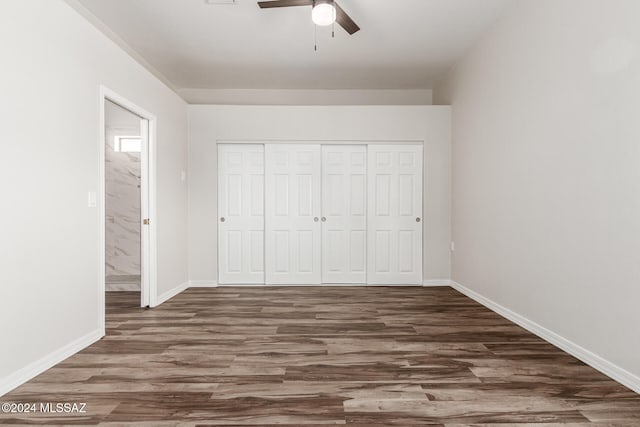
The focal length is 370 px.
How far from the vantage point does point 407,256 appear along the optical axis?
554cm

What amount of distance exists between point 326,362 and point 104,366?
156 centimetres

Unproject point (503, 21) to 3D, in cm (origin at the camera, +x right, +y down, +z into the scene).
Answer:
(189, -198, 384)

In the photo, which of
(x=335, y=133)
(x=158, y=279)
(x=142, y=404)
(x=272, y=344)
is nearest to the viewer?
(x=142, y=404)

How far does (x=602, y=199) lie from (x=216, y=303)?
3.87 m

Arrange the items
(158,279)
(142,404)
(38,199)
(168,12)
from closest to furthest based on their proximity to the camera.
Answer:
(142,404), (38,199), (168,12), (158,279)

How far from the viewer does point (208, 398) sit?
2.15 m

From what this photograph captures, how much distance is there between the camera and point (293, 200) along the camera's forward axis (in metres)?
5.52

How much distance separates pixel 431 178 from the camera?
17.9 feet

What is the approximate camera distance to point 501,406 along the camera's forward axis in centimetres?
205

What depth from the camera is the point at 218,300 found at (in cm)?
460

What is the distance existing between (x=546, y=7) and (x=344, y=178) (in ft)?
10.2

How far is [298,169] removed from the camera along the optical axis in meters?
5.52

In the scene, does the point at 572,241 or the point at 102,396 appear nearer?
the point at 102,396

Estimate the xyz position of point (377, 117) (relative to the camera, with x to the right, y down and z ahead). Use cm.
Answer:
(84, -140, 544)

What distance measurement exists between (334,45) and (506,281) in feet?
10.8

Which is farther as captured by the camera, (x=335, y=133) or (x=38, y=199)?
(x=335, y=133)

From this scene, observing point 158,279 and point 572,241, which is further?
point 158,279

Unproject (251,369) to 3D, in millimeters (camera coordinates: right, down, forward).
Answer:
(-469, 1068, 2549)

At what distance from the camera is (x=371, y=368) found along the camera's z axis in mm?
2553

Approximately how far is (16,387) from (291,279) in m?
3.55

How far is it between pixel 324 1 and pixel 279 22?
1.05 meters

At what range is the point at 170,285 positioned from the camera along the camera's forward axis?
479 centimetres
